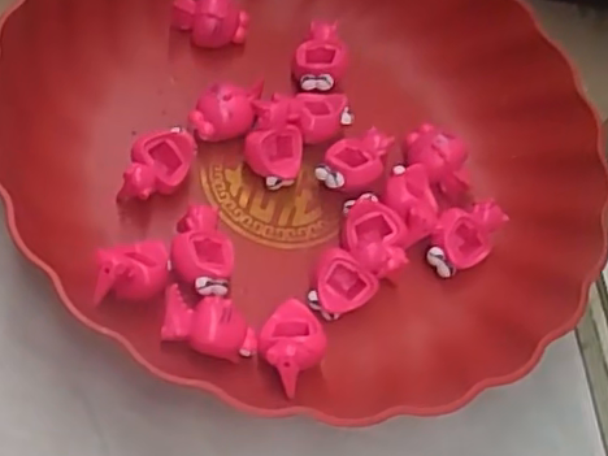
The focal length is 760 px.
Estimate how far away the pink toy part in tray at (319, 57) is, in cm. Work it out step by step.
Edge pixels: (319, 21), (319, 92)
Physical span ≈ 3.3 cm
Span in the image = 92 - 21 = 71 px
Distance = focal length × physical span / span in the image = 760 × 3.3 / 71 = 35.3 cm
